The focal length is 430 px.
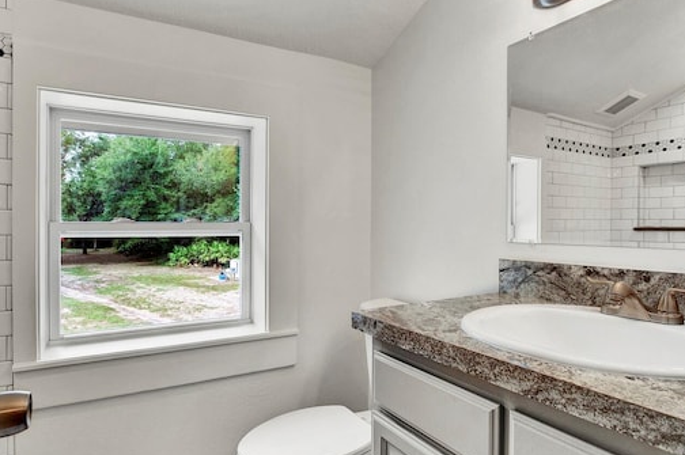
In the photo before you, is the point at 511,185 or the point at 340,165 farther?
the point at 340,165

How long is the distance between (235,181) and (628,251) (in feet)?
4.95

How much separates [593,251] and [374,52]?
1.27 m

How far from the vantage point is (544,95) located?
1.36 m

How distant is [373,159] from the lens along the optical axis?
2065 mm

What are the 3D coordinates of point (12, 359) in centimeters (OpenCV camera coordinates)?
(-107, 43, 136)

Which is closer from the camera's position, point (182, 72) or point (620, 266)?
point (620, 266)

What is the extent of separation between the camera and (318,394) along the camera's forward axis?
6.30ft

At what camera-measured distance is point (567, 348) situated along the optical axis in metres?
1.03

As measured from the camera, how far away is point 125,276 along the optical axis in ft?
5.79

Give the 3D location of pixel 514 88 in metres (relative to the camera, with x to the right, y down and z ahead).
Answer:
(0.56, -0.45, 1.41)

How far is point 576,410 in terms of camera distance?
604 millimetres

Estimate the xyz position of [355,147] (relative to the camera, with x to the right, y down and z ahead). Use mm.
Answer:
(59, -375, 2030)

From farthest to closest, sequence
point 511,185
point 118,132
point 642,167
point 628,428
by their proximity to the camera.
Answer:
point 118,132
point 511,185
point 642,167
point 628,428

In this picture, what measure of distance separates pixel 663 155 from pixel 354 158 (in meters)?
1.21

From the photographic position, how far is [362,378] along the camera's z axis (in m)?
2.02

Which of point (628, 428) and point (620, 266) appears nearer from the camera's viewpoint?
point (628, 428)

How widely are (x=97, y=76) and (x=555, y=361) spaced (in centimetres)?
161

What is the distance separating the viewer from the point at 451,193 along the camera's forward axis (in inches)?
64.1

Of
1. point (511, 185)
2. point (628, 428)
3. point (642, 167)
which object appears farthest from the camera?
point (511, 185)

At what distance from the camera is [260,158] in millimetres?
1870

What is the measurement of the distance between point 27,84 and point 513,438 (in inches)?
65.7

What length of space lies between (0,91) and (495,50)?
1.61 meters
